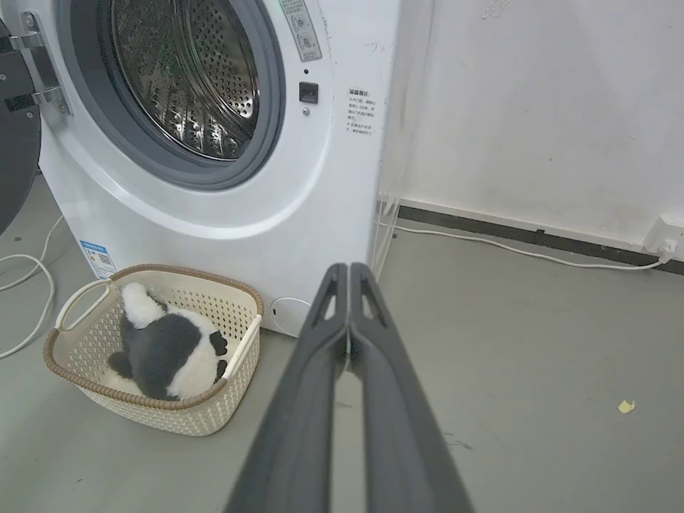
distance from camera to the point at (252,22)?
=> 368 mm
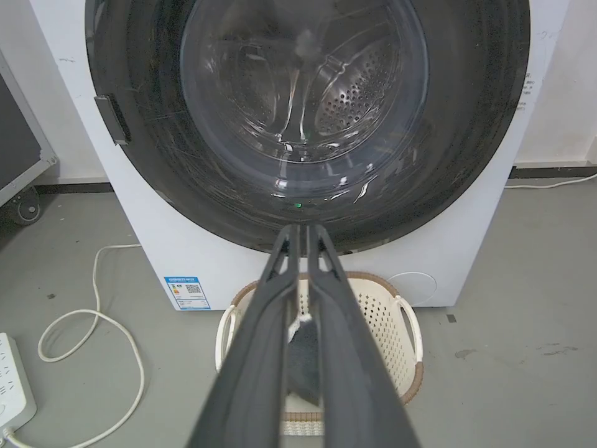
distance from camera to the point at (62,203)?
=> 1128 mm
